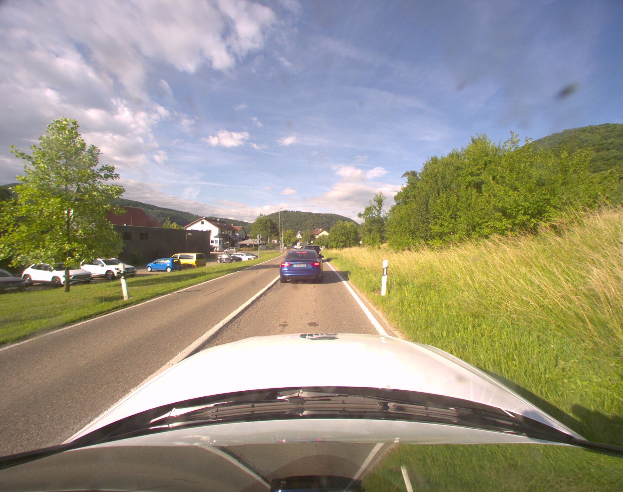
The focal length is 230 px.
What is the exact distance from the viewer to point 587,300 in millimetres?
3074

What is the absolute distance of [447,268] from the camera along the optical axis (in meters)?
7.64

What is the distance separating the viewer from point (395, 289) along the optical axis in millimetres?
6768

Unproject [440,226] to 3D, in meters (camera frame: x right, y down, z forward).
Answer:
(7.25, -1.01, 13.53)

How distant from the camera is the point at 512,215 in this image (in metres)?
7.86

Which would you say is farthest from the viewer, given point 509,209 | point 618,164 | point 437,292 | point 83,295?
point 618,164

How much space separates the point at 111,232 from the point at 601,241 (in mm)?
18625

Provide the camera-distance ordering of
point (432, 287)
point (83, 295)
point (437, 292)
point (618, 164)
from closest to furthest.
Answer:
1. point (437, 292)
2. point (432, 287)
3. point (83, 295)
4. point (618, 164)

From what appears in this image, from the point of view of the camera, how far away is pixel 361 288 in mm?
7848

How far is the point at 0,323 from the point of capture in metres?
5.64

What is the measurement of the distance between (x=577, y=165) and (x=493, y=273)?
5354 millimetres

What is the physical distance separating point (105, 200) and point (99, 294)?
14.9ft

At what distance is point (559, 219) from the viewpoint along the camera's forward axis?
18.8 feet

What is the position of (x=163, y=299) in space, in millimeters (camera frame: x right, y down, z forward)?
(-4504, 1600, 6867)

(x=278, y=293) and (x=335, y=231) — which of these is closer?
(x=278, y=293)

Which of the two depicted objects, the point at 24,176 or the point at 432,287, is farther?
the point at 24,176

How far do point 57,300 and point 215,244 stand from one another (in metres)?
67.4

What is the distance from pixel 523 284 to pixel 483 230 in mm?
6427

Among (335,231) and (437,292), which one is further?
(335,231)

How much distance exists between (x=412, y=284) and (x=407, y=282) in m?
0.56

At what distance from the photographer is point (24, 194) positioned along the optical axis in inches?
378

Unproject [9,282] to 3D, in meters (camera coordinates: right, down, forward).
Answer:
(-17.41, 2.15, 13.24)

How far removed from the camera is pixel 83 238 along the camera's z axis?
12.0m
